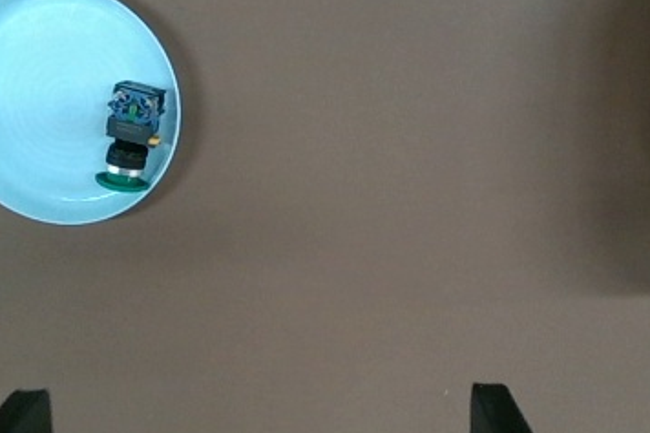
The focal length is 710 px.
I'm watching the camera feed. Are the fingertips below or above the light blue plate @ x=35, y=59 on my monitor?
Below
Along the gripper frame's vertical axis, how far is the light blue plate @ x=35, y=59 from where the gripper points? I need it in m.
Up: 0.084 m
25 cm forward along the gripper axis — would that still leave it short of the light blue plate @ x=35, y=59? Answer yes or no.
Yes
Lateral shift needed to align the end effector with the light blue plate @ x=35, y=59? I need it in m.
Left: 0.200 m
